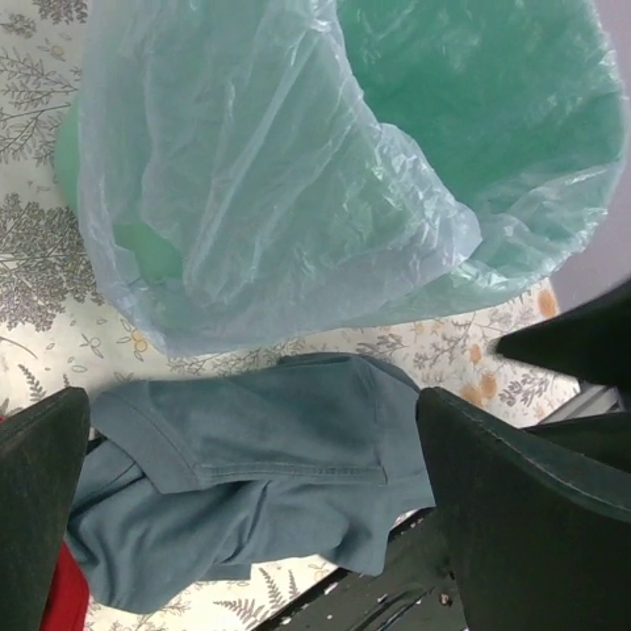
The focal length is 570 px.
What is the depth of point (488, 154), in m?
0.33
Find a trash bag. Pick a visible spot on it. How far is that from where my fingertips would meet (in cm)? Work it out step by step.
Where the fingertips would meet: pixel (256, 393), depth ≈ 14.9 cm
Trash bag: pixel (345, 158), depth ≈ 17.5 cm
Ahead = object depth - fingertip depth = 17.5 - 14.9 = 2.6 cm
Right of the fingertips ≈ 2.7 cm
Down from the fingertips ≈ -6.9 cm
Distance = sqrt(ahead^2 + right^2 + down^2) = sqrt(2.6^2 + 2.7^2 + (-6.9)^2) = 7.9 cm
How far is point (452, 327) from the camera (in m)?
0.60
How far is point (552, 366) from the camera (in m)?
0.36
